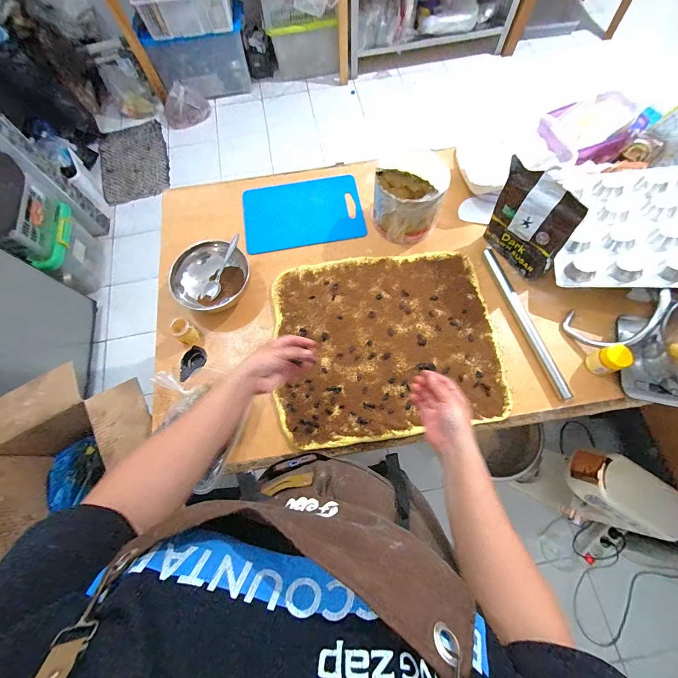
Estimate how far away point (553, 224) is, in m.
0.623
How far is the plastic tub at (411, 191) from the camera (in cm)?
71.3
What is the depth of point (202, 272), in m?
0.670
